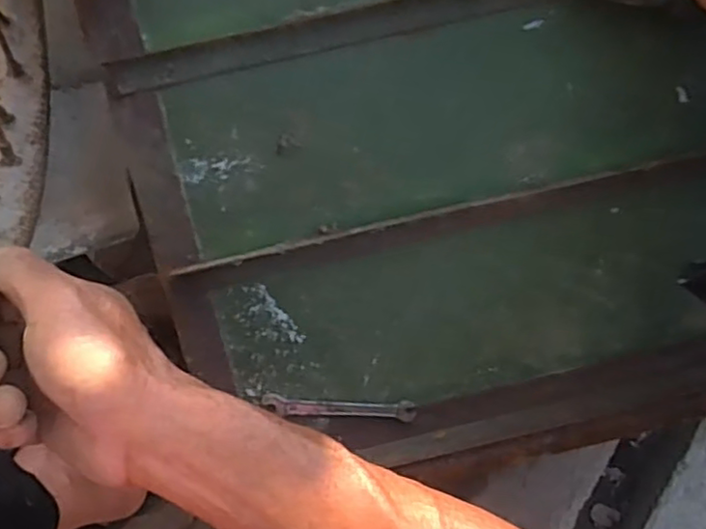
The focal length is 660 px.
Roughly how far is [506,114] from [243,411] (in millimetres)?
258

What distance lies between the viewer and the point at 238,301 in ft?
1.381

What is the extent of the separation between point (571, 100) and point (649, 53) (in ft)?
0.191

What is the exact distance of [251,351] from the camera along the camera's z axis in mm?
429

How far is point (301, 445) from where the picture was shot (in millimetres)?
289

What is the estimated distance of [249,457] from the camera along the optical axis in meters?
0.282

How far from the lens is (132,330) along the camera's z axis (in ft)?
0.944

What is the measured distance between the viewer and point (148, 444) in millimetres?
278

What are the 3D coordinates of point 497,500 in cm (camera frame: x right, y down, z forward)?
(17.3, 28.1, 76.3)

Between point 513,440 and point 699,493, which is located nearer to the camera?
point 513,440

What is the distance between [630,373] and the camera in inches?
18.52

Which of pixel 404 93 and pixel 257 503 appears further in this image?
pixel 404 93

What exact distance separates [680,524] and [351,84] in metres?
0.721

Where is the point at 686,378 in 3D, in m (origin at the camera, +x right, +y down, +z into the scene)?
(0.240, 0.083, 0.468)

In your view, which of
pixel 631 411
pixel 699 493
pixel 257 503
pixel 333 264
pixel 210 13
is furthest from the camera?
pixel 699 493

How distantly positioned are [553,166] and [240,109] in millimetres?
201

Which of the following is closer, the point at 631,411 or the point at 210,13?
the point at 210,13

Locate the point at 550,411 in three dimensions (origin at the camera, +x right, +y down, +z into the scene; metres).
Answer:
(0.142, 0.106, 0.466)

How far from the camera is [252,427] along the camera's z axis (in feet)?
0.934

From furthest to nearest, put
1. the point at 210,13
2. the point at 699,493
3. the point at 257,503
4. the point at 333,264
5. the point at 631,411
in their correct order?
the point at 699,493 > the point at 631,411 > the point at 333,264 > the point at 210,13 > the point at 257,503

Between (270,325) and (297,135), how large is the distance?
4.78 inches

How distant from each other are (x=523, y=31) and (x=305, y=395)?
0.882 ft

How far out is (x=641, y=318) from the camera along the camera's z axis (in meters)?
0.462
